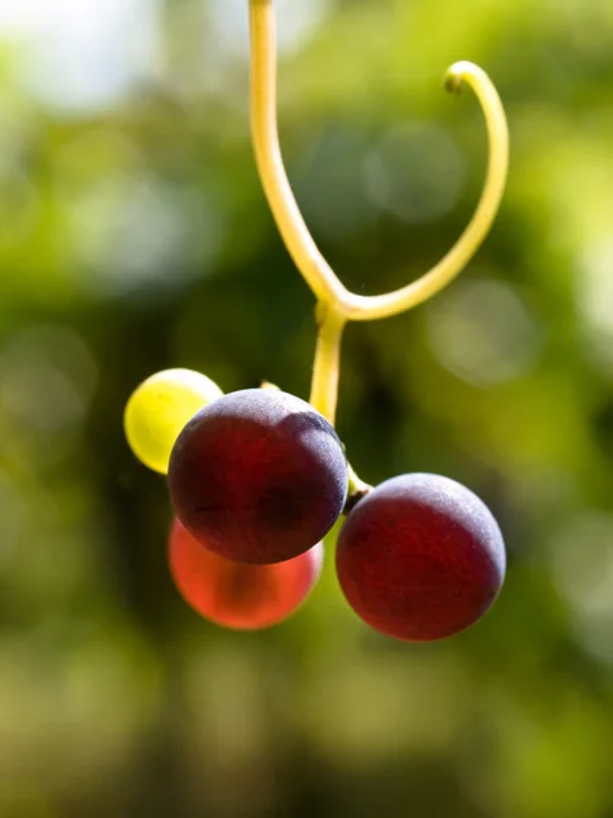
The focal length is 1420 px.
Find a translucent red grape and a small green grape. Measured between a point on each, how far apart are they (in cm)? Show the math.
Translucent red grape: at (258, 476), depth ≈ 12.0 cm
Small green grape: at (165, 412), depth ≈ 14.4 cm
Gap across the image ≈ 1.2 cm
Depth gap = 14.4 - 12.0 = 2.4 cm
Distance = sqrt(gap across the image^2 + depth gap^2) = sqrt(1.2^2 + 2.4^2) = 2.7 cm
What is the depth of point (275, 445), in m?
0.120
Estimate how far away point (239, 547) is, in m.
0.122
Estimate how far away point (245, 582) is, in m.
0.149
